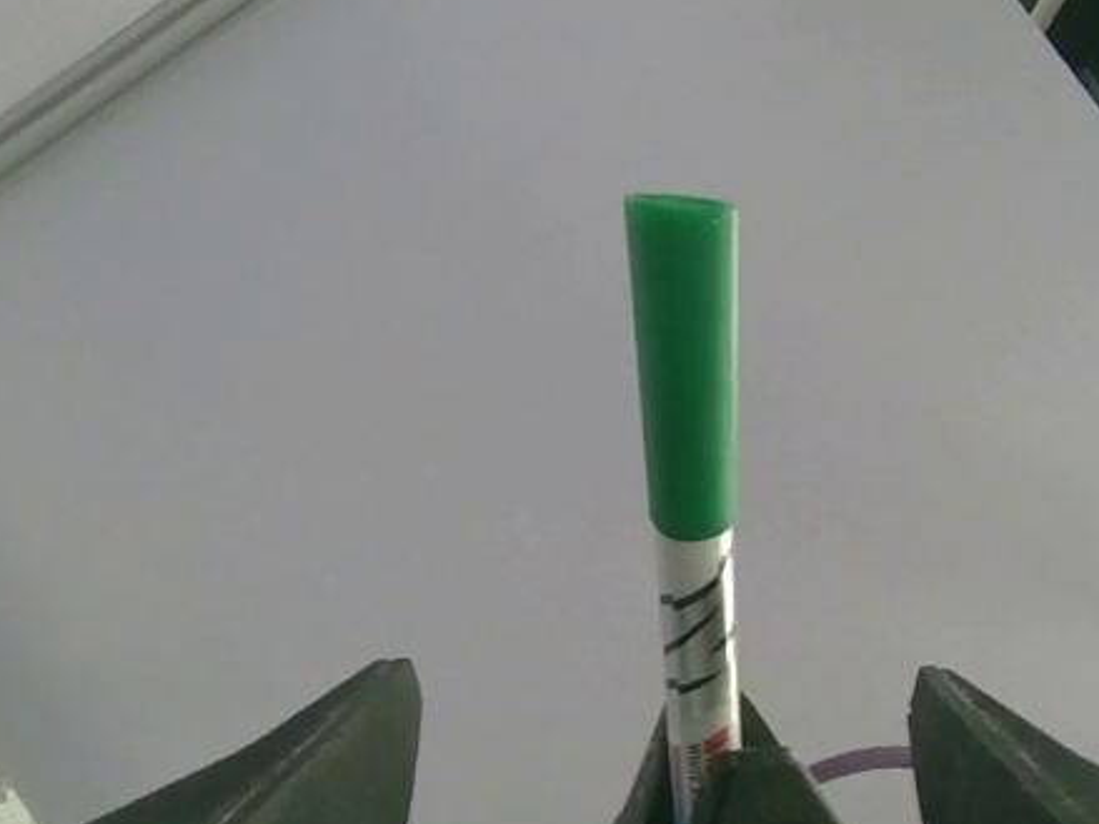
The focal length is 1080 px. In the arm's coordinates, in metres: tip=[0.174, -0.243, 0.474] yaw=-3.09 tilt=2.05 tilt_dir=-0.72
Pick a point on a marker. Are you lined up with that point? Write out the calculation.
Marker: at (684, 229)
Spot straight below the gripper: (670, 688)
Gap right in the image ≈ -0.039 m
Gap up in the image ≈ -0.043 m (as if seen from straight overhead; perspective puts the point's pixel above the landing spot)
Image right, in the arm's axes = (cos(yaw), sin(yaw)) = (cos(-3.09), sin(-3.09)) = (-0.999, -0.052)
Image up, in the arm's axes = (-sin(yaw), cos(yaw)) = (0.052, -0.999)
Move = gap right × image right + gap up × image up = -0.039 × (-0.999, -0.052) + (-0.043) × (0.052, -0.999) = (0.037, 0.045) m
New position = tip + move = (0.174, -0.243) + (0.037, 0.045) = (0.211, -0.198) m
Distance to move = √(0.037² + 0.045²) = 0.058 m
Lined up (within 0.02 m)? 0.058 ≥ 0.02, so no
